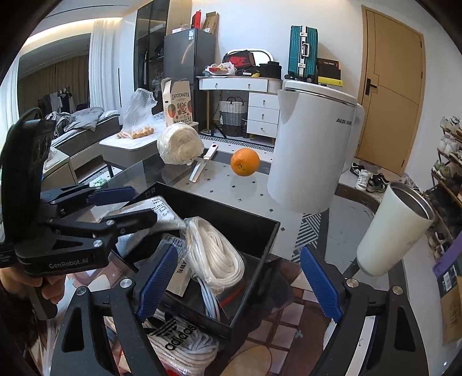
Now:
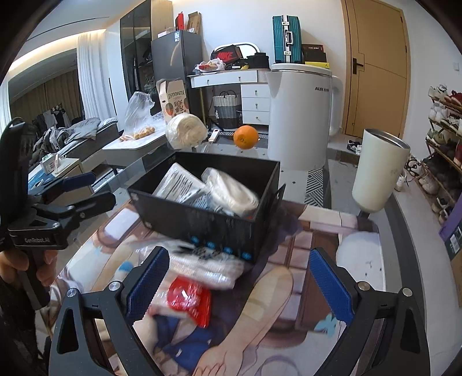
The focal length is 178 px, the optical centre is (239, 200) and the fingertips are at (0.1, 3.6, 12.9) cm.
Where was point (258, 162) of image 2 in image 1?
[253, 218]
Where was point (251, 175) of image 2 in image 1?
[241, 233]
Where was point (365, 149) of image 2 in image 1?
[384, 211]
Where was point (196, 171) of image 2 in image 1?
[177, 210]
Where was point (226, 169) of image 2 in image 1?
[212, 219]
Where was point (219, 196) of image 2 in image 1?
[196, 262]
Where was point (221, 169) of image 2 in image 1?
[206, 217]
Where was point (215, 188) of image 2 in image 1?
[193, 248]
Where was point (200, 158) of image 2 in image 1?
[183, 196]
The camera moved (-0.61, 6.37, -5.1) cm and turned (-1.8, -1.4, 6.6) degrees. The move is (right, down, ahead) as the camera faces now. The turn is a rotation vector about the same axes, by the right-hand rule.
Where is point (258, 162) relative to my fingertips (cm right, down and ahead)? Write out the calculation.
Match in image 1: (253, 218)
Lens distortion: small
Without the rotation = (253, 218) rotated by (1.8, 1.4, -6.6) degrees = (259, 210)
Disparity in y = 210 - 162 = 48 px
Pixels from centre = 210 - 200 = 10 px
Depth = (focal length × move down - pixels from centre × move ahead) / disparity = (178 × 6.37 - 10 × (-5.1)) / 48 = (1133.86 - (-51)) / 48 = 1184.86 / 48 = 24.7 cm
Right of the camera ≈ 2.7 cm
Down from the camera ≈ -5.4 cm
From the fingertips = (right, down, depth) - fingertips = (2.7, -5.4, 24.7) - (0.1, 3.6, 12.9) = (2.6, -9.0, 11.8) cm
Is that point where the fingertips would close? no
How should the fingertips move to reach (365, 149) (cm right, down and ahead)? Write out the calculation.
Match in image 1: (384, 211)
Lens distortion: too large to triangulate
Depth ≈ 20.9 cm
Right of the camera ≈ 19.0 cm
Down from the camera ≈ -7.7 cm
From the fingertips = (right, down, depth) - fingertips = (19.0, -7.7, 20.9) - (0.1, 3.6, 12.9) = (18.9, -11.3, 8.0) cm
Is that point where the fingertips would close? no
